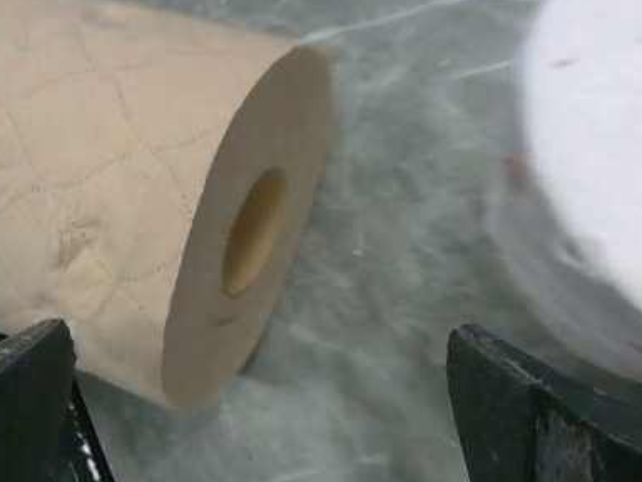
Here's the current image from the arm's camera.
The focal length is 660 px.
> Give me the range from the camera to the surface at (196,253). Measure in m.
0.161 meters
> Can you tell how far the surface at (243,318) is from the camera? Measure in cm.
21.4 centimeters
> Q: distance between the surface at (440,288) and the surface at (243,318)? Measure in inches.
2.8 inches
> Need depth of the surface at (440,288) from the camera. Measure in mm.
236 millimeters
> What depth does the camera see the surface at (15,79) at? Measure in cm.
16.9 centimeters
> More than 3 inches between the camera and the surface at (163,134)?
yes
